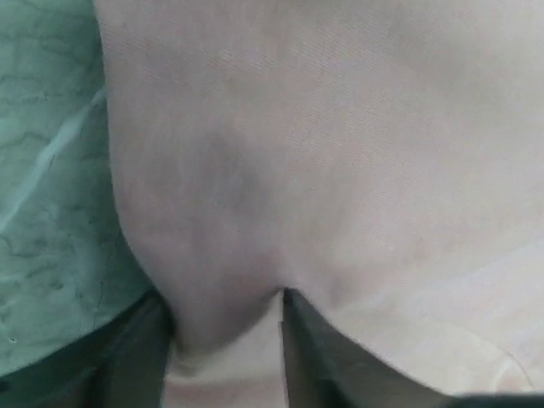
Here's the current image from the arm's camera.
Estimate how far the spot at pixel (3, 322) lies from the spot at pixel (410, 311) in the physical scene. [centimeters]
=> roughly 14.5 cm
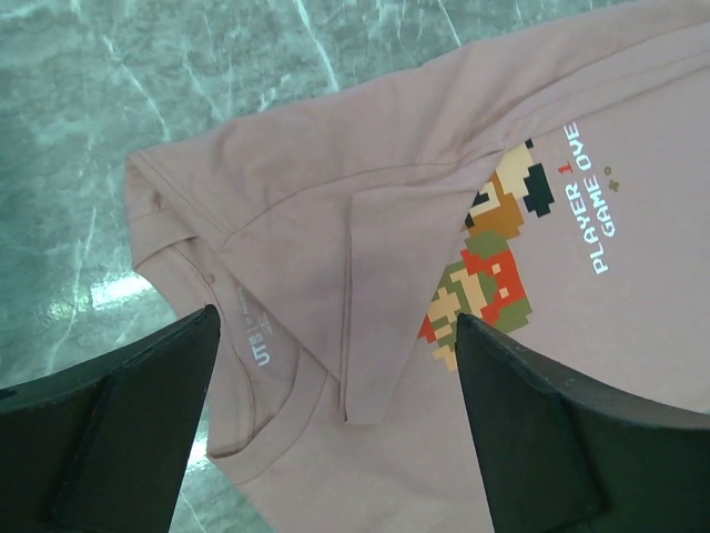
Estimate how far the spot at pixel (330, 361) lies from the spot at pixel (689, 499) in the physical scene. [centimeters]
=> roughly 25.7 cm
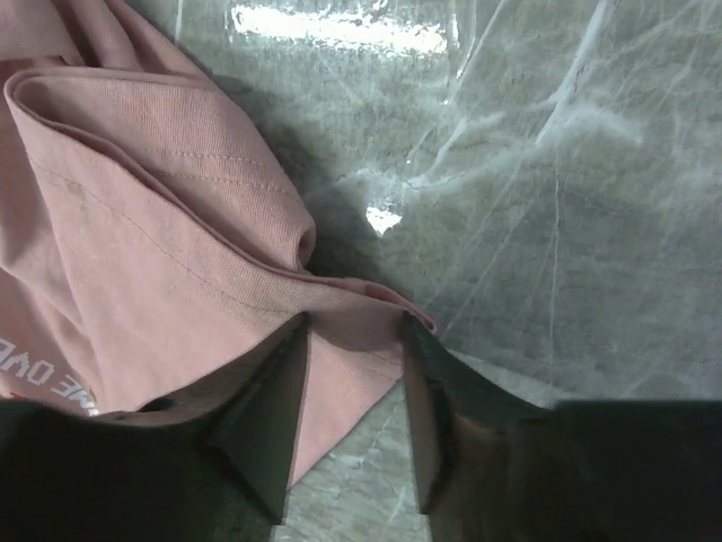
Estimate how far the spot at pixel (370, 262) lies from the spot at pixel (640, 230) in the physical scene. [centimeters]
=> roughly 7.8 cm
